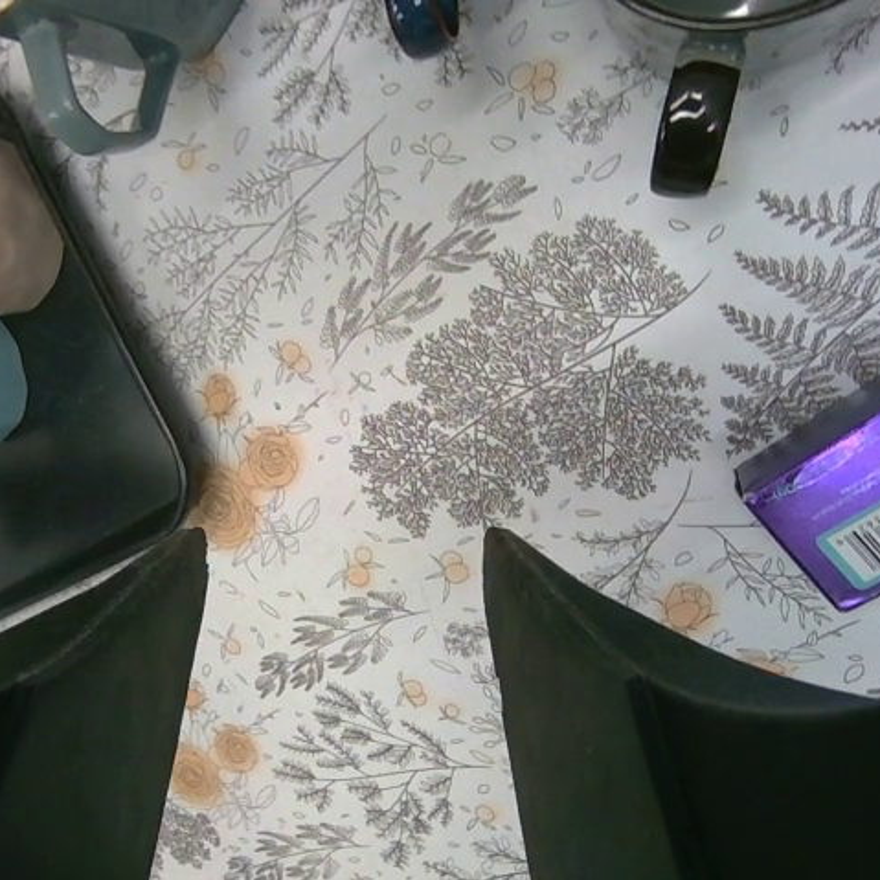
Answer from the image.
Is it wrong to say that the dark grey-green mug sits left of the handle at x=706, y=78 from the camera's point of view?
no

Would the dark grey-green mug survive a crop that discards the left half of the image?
no

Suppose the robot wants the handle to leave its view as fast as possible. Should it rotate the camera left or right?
left

